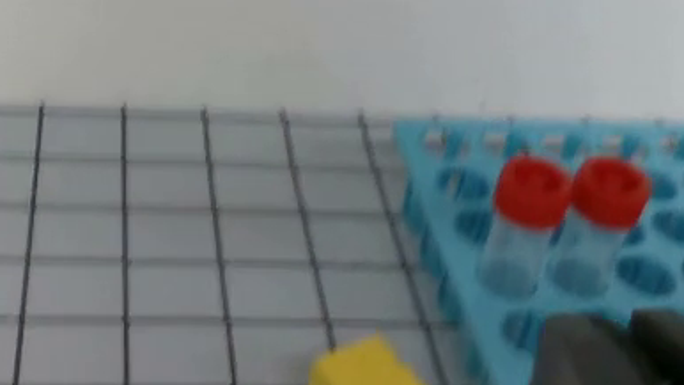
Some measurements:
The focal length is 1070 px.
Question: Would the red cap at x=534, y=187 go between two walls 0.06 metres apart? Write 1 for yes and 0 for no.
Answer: 1

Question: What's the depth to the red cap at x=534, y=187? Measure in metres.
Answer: ~0.477 metres.

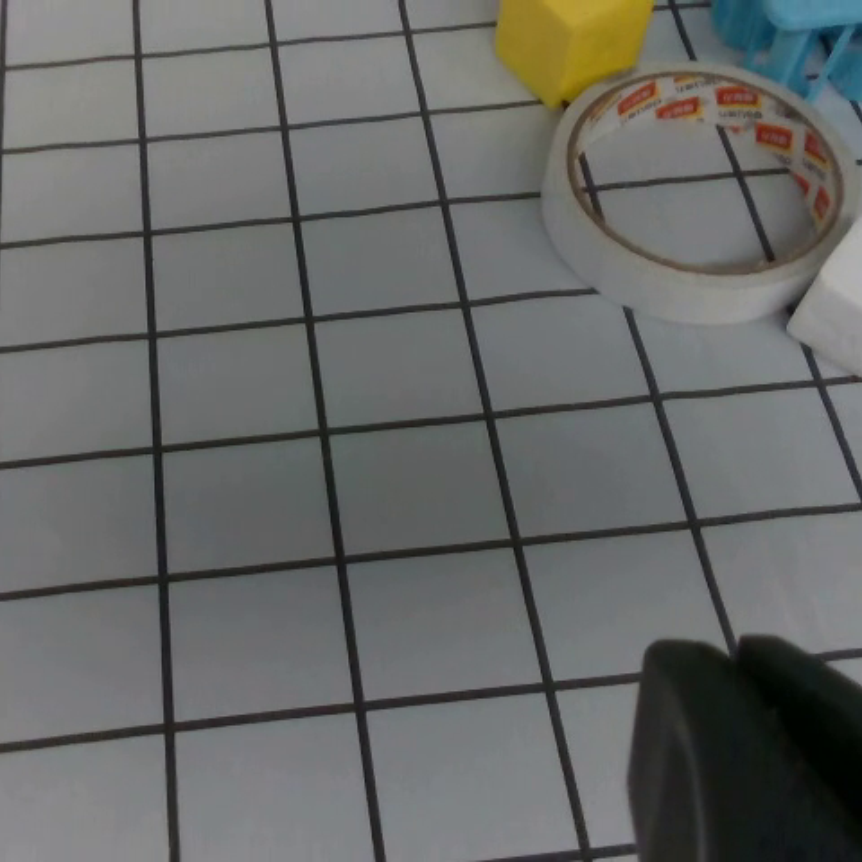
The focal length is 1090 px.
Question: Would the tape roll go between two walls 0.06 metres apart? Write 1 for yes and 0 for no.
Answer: 0

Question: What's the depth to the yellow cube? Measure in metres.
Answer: ~0.379 metres.

